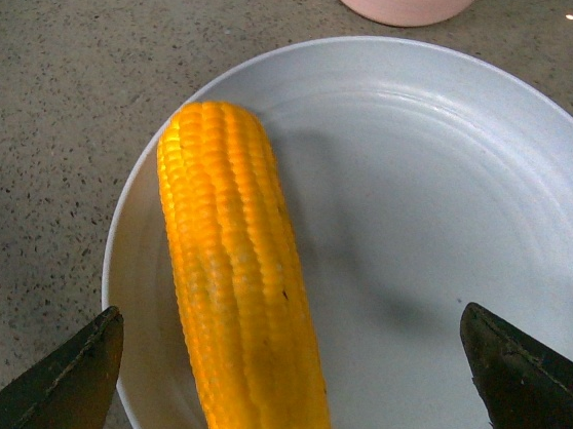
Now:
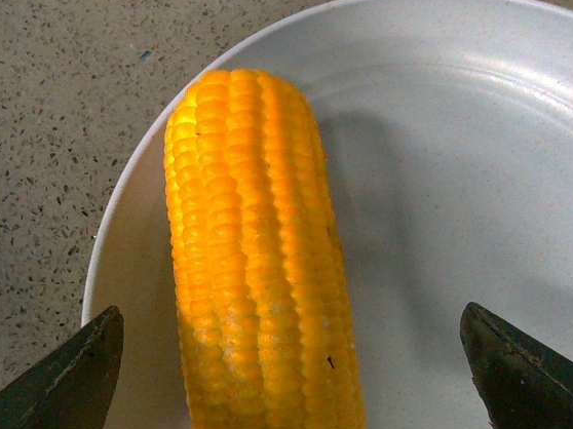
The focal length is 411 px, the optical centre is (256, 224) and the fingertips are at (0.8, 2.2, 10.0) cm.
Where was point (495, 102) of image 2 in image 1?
[406, 116]
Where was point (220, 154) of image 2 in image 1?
[198, 159]
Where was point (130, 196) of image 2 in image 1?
[133, 201]
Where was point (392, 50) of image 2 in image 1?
[325, 82]
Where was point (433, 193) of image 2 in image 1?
[364, 185]
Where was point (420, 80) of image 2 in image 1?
[348, 103]
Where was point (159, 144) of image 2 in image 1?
[152, 160]
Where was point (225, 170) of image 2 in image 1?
[202, 169]
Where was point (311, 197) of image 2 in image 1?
[265, 186]
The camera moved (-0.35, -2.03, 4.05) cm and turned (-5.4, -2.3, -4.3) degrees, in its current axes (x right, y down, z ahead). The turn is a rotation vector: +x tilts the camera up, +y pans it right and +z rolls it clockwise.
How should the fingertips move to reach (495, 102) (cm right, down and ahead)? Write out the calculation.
In image 1: (406, 116)
Lens distortion: small
Corrected for the turn = (406, 116) rotated by (5.4, 2.3, 4.3) degrees = (439, 84)
Shift in x = 439 - 495 = -56 px
Pixels from centre = 439 - 256 = 183 px
Depth = (focal length * move right - pixels from centre * move ahead) / shift = (411 * (-0.35) - 183 * 4.05) / (-56) = (-143.85 - 741.15) / (-56) = -885 / (-56) = 15.8 cm
Right of the camera: about 9.3 cm
Down from the camera: about -4.8 cm
Offset = (right, down, depth) - fingertips = (9.3, -4.8, 15.8) - (0.8, 2.2, 10.0) = (8.5, -7.0, 5.8) cm
Between the fingers? no
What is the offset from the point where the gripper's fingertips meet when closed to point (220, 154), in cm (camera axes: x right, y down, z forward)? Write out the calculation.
In image 1: (198, 159)
Lens distortion: small
Corrected for the turn = (198, 159) rotated by (5.4, 2.3, 4.3) degrees = (220, 115)
Shift in y = 115 - 154 = -39 px
Pixels from centre = 115 - 224 = -109 px
Depth = (focal length * move down - pixels from centre * move ahead) / shift = (411 * (-2.03) - (-109) * 4.05) / (-39) = (-834.33 - (-441.45)) / (-39) = -392.88 / (-39) = 10.1 cm
Right of the camera = (x - centre x) * depth / focal length = (220 - 256) * 10.1 / 411 = -0.9 cm
Down from the camera = (y - centre y) * depth / focal length = (154 - 224) * 10.1 / 411 = -1.7 cm
Offset = (right, down, depth) - fingertips = (-0.9, -1.7, 10.1) - (0.8, 2.2, 10.0) = (-1.7, -3.9, 0.1) cm
Between the fingers? no
